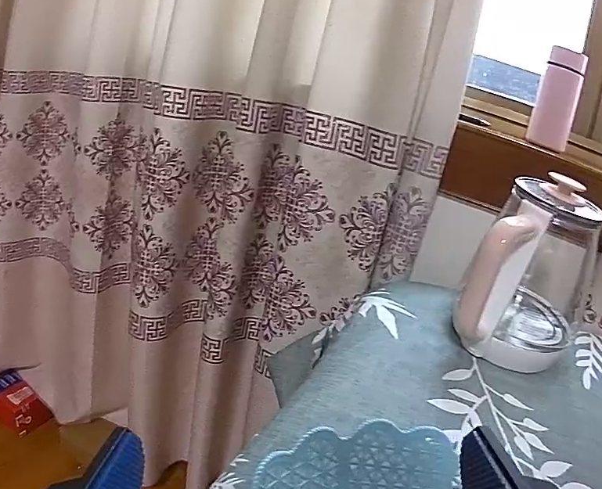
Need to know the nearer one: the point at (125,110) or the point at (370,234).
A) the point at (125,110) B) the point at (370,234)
B
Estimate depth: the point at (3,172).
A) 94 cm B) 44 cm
A
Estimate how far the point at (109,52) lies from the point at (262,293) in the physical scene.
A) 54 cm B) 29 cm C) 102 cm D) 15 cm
A
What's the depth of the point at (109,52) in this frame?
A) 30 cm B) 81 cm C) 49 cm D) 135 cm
B
